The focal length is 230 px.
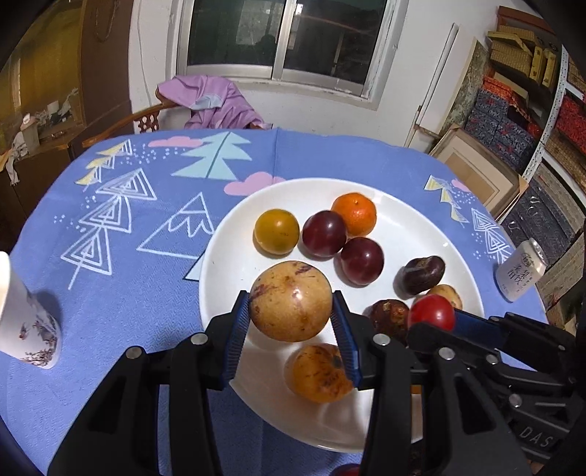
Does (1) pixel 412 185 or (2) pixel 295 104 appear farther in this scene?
(2) pixel 295 104

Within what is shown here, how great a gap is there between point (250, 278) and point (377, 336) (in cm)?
11.7

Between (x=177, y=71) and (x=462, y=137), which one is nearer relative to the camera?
(x=177, y=71)

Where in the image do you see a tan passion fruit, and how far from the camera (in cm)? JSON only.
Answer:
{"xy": [290, 301], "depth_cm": 9.9}

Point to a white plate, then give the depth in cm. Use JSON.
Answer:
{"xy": [410, 234], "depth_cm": 23.6}

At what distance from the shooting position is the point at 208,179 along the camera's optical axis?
261mm

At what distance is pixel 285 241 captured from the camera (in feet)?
0.589

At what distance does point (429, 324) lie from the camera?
94mm

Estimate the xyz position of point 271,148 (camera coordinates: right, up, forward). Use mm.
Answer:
(-28, 146, 331)

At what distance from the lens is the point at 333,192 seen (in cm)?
24.3

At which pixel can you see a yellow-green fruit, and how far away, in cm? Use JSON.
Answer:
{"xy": [277, 231], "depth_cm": 17.6}

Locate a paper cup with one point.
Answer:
[26,326]

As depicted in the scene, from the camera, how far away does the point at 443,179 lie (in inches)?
15.42

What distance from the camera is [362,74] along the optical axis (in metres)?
1.014

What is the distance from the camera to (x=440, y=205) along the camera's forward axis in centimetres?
32.6

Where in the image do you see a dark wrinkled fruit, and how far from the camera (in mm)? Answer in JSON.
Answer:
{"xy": [419, 275], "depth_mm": 168}

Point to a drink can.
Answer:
[522, 271]

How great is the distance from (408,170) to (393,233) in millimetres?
235

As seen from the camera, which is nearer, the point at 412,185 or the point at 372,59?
the point at 412,185

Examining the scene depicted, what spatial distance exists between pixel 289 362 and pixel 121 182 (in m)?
0.297

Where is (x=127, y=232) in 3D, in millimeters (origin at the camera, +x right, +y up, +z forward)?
(-169, 9, 191)

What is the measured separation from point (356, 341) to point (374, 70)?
1453 mm

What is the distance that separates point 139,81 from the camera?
75.8 centimetres
